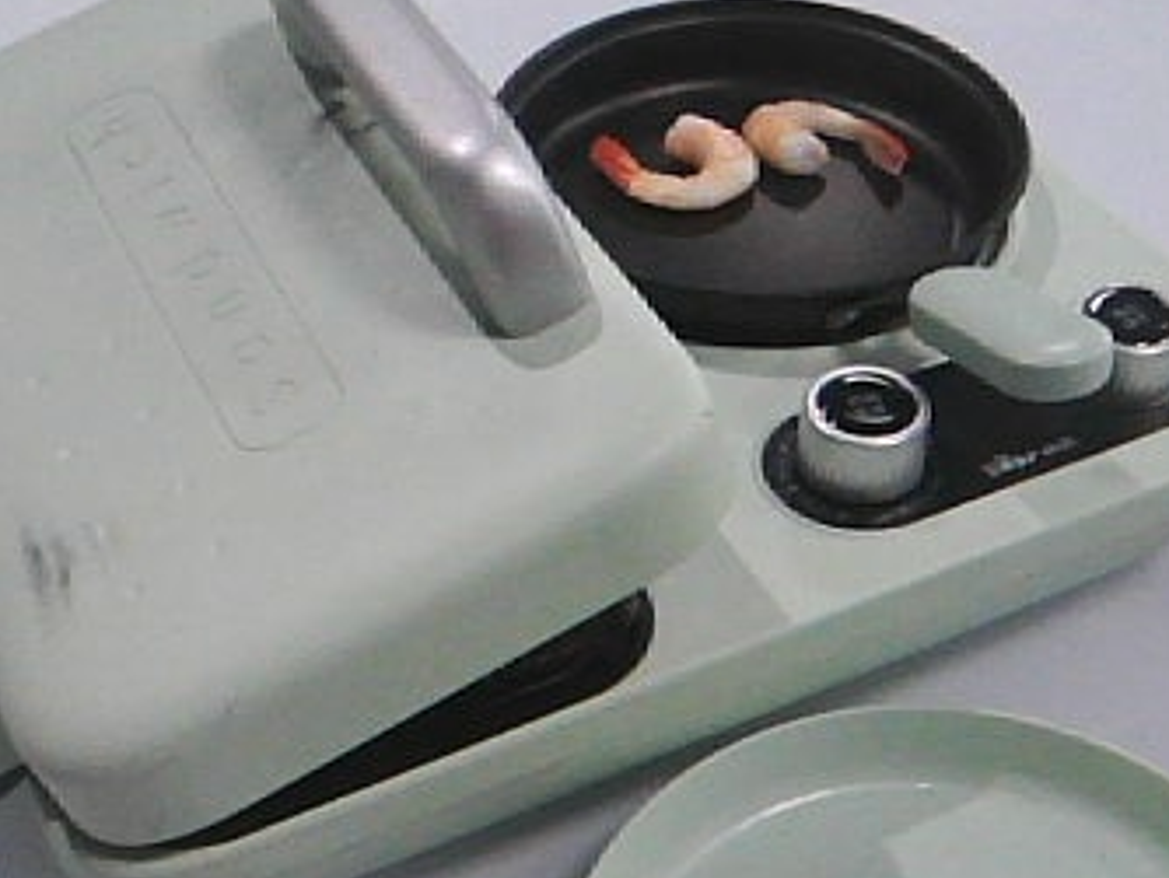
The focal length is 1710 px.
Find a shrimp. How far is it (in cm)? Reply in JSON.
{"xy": [785, 131], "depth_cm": 54.5}
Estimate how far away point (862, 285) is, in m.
0.48
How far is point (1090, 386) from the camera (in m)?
0.42
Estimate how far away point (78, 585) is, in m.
0.36
